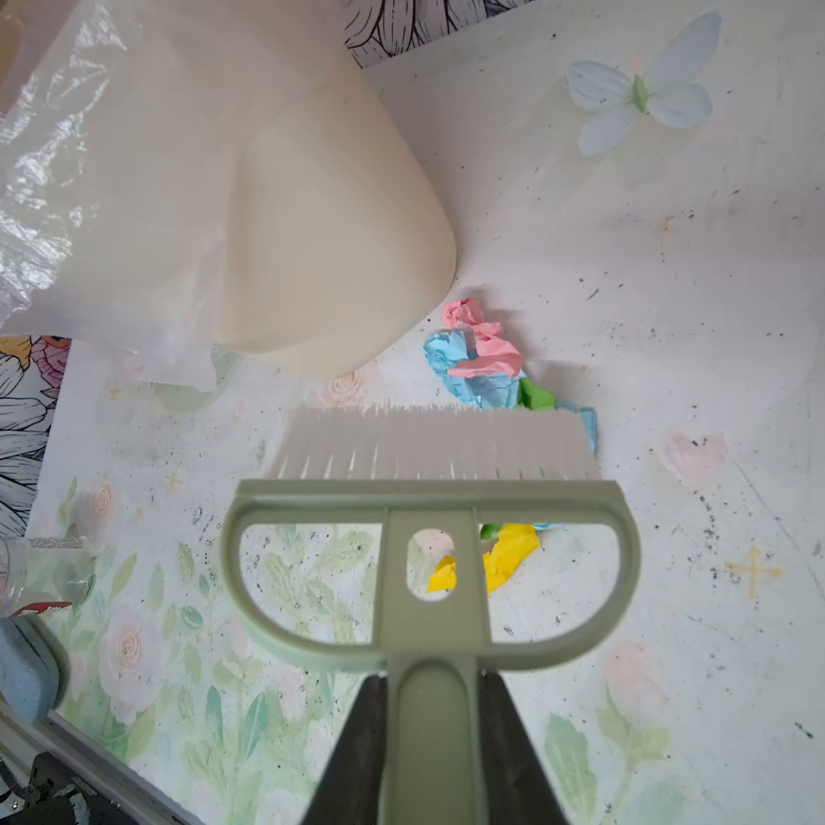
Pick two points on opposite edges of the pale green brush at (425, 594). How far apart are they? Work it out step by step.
Physical span ≈ 8.5 cm
Endpoints: (316, 669), (598, 477)
Span in the image = √((598 − 316)² + (669 − 477)²) = 341 px
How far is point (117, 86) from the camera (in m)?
0.168
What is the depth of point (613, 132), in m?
0.341
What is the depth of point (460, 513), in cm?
12.4
